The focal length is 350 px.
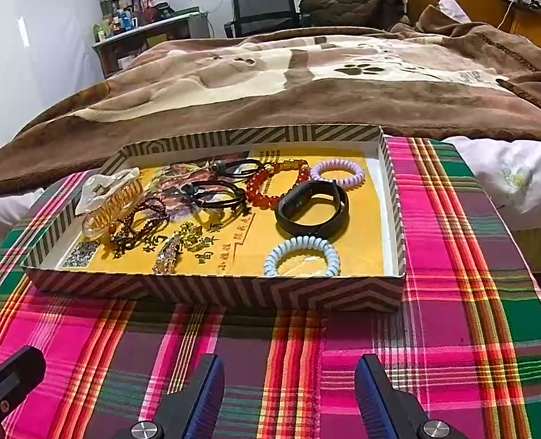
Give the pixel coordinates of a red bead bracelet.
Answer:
[277,183]

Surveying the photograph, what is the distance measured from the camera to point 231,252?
278 mm

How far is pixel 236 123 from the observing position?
63.1cm

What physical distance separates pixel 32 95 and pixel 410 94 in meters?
1.86

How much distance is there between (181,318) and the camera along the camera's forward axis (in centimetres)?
23.5

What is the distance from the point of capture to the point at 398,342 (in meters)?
0.19

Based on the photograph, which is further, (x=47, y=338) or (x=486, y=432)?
(x=47, y=338)

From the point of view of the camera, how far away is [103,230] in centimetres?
32.8

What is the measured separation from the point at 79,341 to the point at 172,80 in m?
0.79

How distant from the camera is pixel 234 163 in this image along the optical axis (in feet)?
1.30

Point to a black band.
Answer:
(313,208)

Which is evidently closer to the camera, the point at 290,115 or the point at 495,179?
the point at 495,179

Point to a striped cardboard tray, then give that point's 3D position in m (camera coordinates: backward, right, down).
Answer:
[222,293], at (-0.225, -0.032, 0.049)

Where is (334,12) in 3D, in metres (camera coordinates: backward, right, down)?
(-1.940, 0.385, -1.374)

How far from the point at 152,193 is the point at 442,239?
0.989 feet

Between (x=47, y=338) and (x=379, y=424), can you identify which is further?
(x=47, y=338)

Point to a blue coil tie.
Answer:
(301,258)

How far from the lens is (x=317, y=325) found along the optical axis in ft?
0.70

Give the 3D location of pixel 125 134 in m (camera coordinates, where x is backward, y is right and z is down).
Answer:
(-0.689, -0.311, -0.193)

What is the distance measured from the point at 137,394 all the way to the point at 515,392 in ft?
0.78

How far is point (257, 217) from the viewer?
0.31 metres
